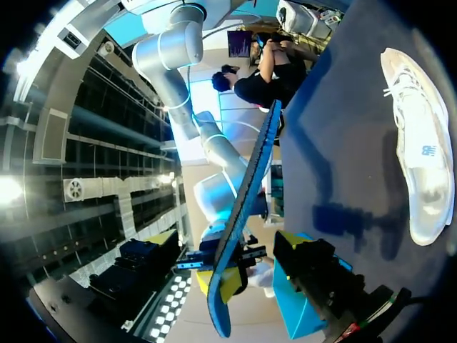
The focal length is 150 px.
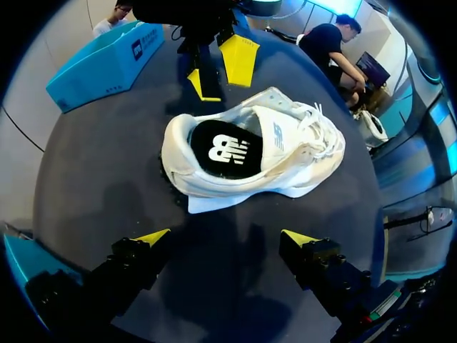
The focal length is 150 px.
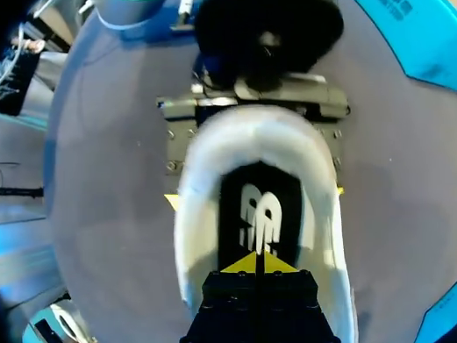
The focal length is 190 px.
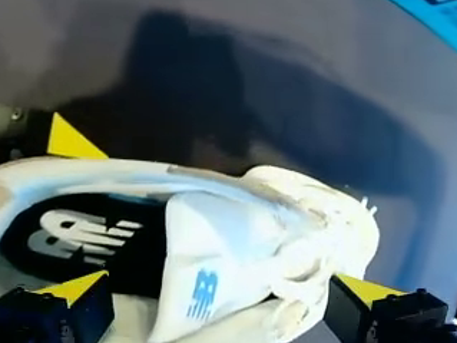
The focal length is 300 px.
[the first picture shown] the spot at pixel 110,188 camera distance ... 3.74 m
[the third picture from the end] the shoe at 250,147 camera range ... 0.16 m
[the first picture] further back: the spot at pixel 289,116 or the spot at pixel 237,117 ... the spot at pixel 237,117
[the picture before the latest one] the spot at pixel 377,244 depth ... 0.14 m
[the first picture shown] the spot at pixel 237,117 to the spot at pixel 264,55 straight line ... 1.22 m
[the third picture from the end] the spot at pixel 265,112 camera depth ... 0.13 m
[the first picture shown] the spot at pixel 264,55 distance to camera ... 0.79 m
